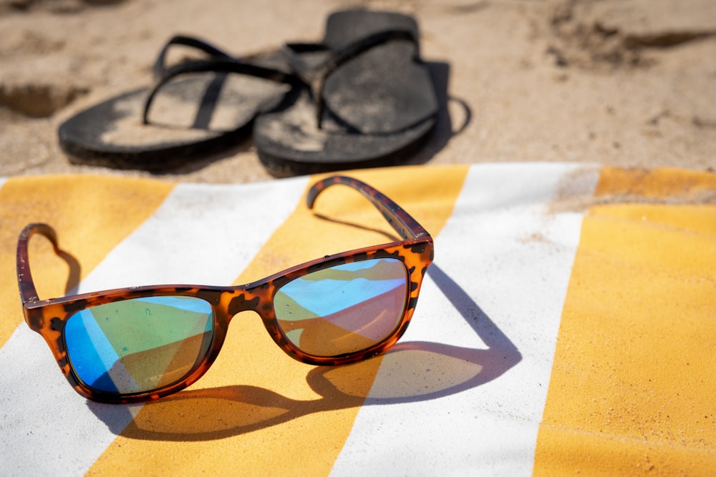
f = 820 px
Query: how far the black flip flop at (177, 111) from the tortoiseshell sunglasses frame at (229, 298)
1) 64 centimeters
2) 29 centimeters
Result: 2
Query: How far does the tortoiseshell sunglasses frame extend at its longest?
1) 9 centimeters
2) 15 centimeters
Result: 2
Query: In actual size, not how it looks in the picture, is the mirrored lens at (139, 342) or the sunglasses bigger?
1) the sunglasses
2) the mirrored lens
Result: 1
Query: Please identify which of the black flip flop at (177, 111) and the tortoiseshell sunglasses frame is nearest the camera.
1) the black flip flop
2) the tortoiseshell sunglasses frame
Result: 2
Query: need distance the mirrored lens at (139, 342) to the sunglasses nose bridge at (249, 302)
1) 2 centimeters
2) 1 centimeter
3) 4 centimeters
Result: 3
